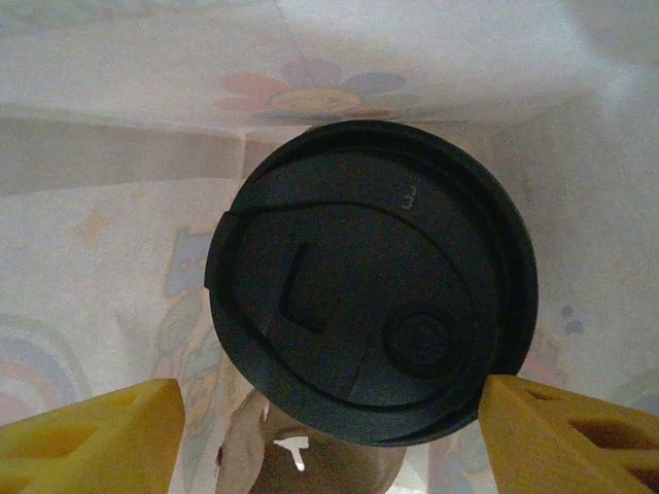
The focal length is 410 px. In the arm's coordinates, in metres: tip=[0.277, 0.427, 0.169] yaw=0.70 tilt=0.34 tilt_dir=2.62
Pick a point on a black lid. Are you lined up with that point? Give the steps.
Black lid: pixel (372, 278)
Going straight down, the gripper lands at: (335, 382)
Error right in the picture ≈ 0.010 m
Error up in the picture ≈ 0.027 m
Picture right, in the arm's axes = (cos(yaw), sin(yaw)) = (cos(0.70), sin(0.70)) = (0.765, 0.644)
Picture up, in the arm's axes = (-sin(yaw), cos(yaw)) = (-0.644, 0.765)
Move = error right × picture right + error up × picture up = 0.010 × (0.765, 0.644) + 0.027 × (-0.644, 0.765) = (-0.010, 0.027) m
Goal = tip + move = (0.277, 0.427) + (-0.010, 0.027) = (0.267, 0.454) m
Distance to move = √((-0.010)² + 0.027²) = 0.029 m
Lined up (within 0.02 m)? 0.029 ≥ 0.02, so no
